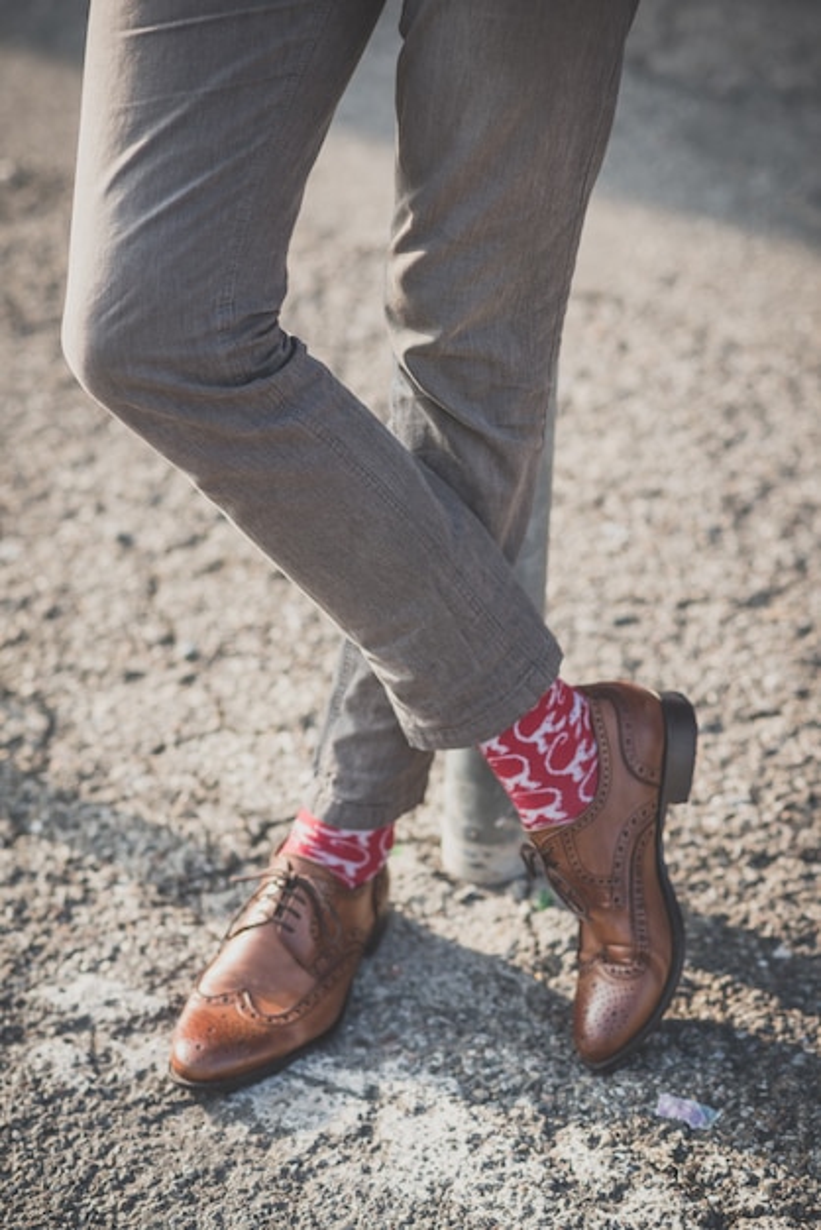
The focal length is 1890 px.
Q1. How far back from the lens is the brown leather brogue shoe seen at [625, 869]?
(A) 128 centimetres
(B) 73 centimetres
(C) 42 centimetres
(D) 24 centimetres
A1. A

Q2. The red patterned sock seen at [548, 759] closer than 300 centimetres to the lens?
(A) No
(B) Yes
A2. B

Q3. Let me check the distance from the shoelace seen at [277, 900] to the shoe heel seen at [678, 747].
(A) 15 centimetres
(B) 30 centimetres
A3. B

